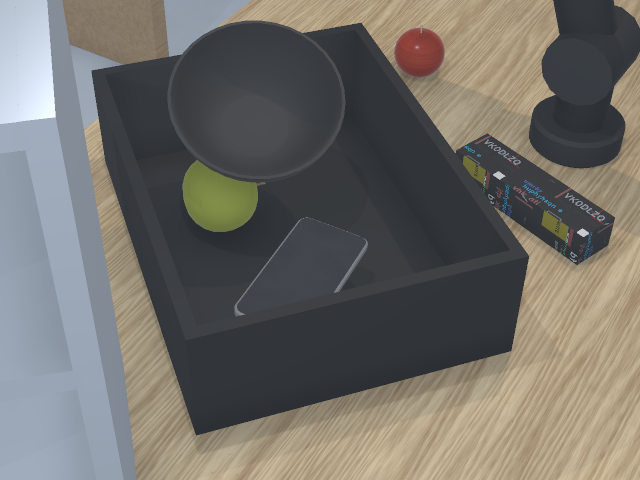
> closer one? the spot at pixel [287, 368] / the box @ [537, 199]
spot at pixel [287, 368]
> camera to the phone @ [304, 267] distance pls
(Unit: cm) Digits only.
100.8
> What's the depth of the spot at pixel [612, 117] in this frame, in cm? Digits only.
122.5
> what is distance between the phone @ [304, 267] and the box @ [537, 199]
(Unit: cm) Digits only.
26.5
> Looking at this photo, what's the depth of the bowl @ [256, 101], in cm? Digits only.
111.1
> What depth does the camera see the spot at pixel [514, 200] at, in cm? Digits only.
113.0
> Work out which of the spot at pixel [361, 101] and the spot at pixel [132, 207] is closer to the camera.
spot at pixel [132, 207]
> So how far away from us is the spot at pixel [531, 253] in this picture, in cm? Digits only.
110.8
